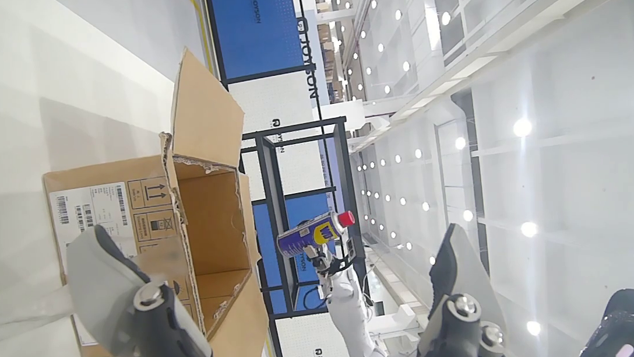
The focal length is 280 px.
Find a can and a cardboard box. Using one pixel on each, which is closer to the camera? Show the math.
Can: pixel (325, 228), depth ≈ 65.1 cm
Cardboard box: pixel (178, 209), depth ≈ 32.0 cm
Depths: 32.0 < 65.1
Closer: cardboard box
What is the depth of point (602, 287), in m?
3.50
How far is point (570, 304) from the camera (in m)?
3.85
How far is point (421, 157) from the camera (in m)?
5.91
